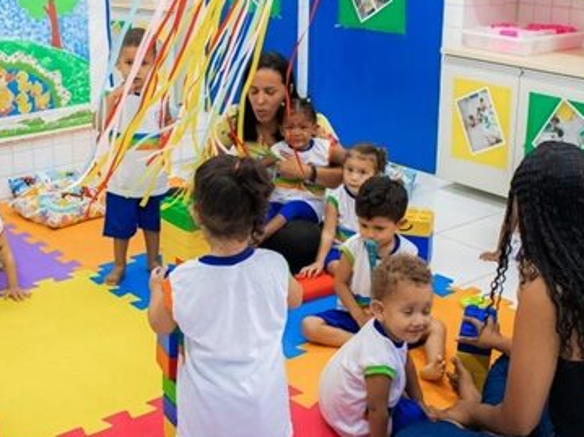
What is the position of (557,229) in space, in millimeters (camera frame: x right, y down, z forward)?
(627, 27, 2503)

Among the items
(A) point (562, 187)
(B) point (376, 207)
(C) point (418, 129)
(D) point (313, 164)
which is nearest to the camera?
(A) point (562, 187)

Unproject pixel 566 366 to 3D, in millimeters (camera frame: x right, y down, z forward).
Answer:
(665, 358, 2559)

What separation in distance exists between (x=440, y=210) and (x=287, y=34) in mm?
1892

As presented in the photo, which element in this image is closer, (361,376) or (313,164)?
(361,376)

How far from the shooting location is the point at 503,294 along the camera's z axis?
4.35m

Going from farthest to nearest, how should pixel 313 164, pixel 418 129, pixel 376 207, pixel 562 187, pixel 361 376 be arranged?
pixel 418 129 > pixel 313 164 > pixel 376 207 > pixel 361 376 > pixel 562 187

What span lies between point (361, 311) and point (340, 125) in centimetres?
299

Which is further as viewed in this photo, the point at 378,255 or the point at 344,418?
the point at 378,255

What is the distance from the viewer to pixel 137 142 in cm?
398

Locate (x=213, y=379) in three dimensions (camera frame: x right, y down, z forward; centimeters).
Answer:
(-19, 39, 252)

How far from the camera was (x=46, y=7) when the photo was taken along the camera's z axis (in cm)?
536

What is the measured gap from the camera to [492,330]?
11.1ft

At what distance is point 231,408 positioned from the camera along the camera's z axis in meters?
2.53

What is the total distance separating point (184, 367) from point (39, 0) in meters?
3.28

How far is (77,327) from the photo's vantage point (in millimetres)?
3964

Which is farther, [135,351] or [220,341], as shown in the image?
[135,351]

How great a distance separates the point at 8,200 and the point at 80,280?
3.95ft

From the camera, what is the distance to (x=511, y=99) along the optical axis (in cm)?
525

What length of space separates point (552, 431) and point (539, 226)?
610mm

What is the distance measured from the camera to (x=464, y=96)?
5.48 metres

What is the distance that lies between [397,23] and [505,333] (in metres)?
2.63

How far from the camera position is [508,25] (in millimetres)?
5772
